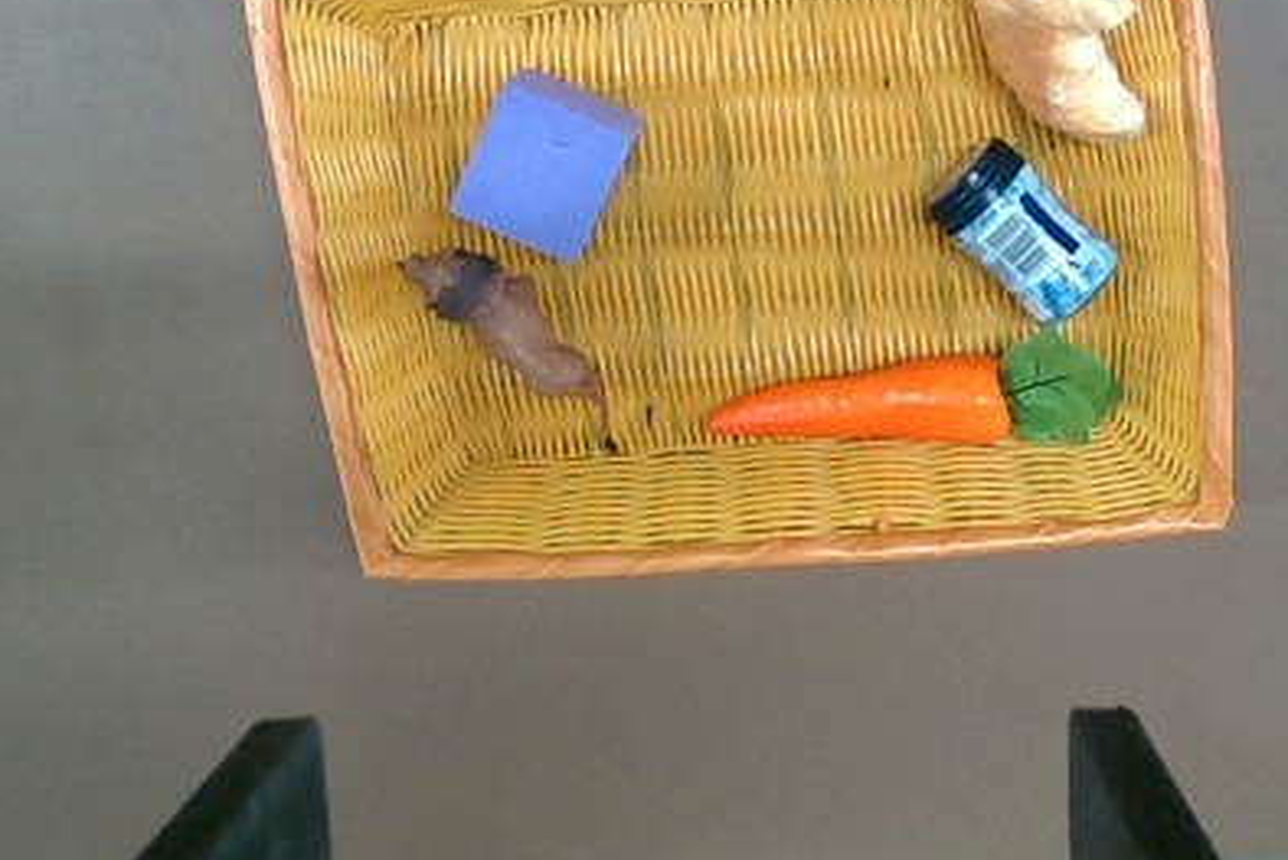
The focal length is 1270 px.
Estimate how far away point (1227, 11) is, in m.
0.573
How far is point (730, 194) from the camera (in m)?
0.596
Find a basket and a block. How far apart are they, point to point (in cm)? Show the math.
Basket: pixel (789, 44), depth: about 58.2 cm
Block: pixel (557, 142), depth: about 53.2 cm
Offset in the image plane: about 11.0 cm
Depth offset = 58.2 - 53.2 = 5.0 cm
Total distance = sqrt(offset in the image plane^2 + depth offset^2) = sqrt(11.0^2 + 5.0^2) = 12.1 cm
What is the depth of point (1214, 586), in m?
0.620
